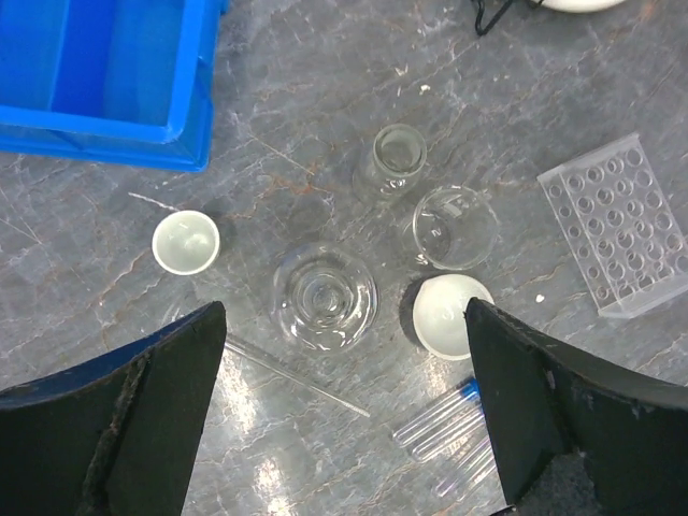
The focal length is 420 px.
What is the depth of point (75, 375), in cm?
8.5
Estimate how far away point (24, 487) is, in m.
0.06
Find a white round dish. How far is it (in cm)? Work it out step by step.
Pixel: (445, 295)
Edge pixels: (431, 352), (464, 275)
Apparent size = sqrt((464 - 431)^2 + (352 - 275)^2) = 84 px
Actual size: about 6.4 cm
Distance = focal length * actual size / apparent size = 420 * 6.4 / 84 = 32.0 cm
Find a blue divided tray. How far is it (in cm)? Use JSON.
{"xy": [105, 80], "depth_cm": 32.7}
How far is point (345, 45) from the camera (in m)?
0.35
